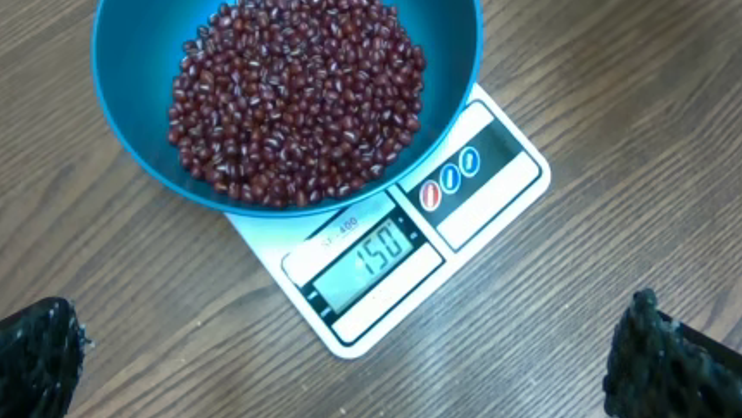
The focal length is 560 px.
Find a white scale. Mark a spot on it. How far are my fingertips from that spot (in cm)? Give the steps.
Where the fingertips would meet: at (348, 331), depth ≈ 9.5 cm
White scale: at (358, 259), depth ≈ 29.2 cm
Forward = object depth − fingertip depth = 29.2 − 9.5 = 19.7 cm
Right of the fingertips ≈ 0.3 cm
Down from the fingertips ≈ 3.2 cm
Straight-line distance = √(forward² + right² + down²) = √(19.7² + 0.3² + 3.2²) = 20.0 cm
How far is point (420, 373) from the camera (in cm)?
28.8
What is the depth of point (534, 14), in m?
0.353
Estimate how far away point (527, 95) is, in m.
0.336
